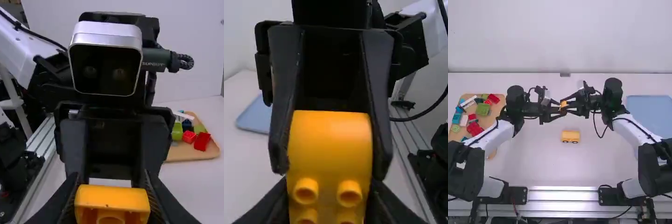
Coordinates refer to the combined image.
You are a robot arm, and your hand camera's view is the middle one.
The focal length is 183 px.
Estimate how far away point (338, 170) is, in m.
0.066
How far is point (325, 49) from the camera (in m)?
0.117
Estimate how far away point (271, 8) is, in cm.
76.6
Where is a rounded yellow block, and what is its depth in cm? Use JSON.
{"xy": [330, 144], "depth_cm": 6.6}
